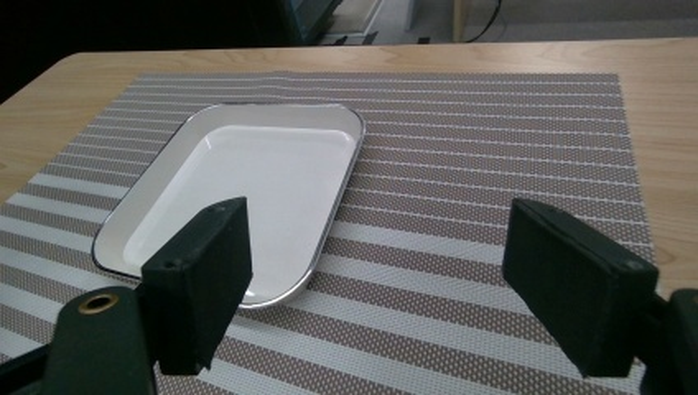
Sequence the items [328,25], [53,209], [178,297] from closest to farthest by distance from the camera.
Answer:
1. [178,297]
2. [53,209]
3. [328,25]

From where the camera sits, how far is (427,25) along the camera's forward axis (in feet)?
5.24

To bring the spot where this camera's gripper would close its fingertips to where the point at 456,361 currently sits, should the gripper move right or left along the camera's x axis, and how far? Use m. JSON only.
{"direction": "right", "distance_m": 0.038}

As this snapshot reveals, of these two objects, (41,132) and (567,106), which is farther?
(41,132)

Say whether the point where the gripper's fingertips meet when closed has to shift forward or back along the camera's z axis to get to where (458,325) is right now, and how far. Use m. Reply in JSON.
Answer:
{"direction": "forward", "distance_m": 0.052}

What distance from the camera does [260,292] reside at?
196mm

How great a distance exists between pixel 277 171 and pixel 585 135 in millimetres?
198

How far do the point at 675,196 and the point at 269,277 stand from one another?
216mm

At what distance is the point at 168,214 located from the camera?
249 mm

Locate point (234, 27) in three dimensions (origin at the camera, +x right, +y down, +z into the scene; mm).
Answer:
(-406, -607, 1271)

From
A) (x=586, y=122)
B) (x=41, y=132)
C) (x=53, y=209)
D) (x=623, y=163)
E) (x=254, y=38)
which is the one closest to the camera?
(x=623, y=163)

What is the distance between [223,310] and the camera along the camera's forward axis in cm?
7.7

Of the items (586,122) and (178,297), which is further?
(586,122)

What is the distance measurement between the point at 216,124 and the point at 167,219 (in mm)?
91

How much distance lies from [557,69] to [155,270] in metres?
0.29

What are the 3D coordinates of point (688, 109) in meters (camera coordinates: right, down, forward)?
(0.201, -0.052, 0.211)

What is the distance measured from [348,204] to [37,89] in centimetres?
45.5

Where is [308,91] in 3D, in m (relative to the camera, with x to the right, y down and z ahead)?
(-0.034, -0.091, 0.307)

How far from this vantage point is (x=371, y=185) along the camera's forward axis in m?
0.23

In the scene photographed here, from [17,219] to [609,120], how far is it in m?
0.43

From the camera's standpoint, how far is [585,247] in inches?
2.68

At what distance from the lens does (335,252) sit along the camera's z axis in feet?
0.66

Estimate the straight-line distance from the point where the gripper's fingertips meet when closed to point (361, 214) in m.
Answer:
0.10

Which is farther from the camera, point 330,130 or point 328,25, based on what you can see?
point 328,25

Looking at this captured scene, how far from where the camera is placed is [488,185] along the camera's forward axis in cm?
20.8

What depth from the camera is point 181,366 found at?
0.07 metres

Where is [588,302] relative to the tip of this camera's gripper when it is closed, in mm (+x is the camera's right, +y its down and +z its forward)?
(36, 13, -46)
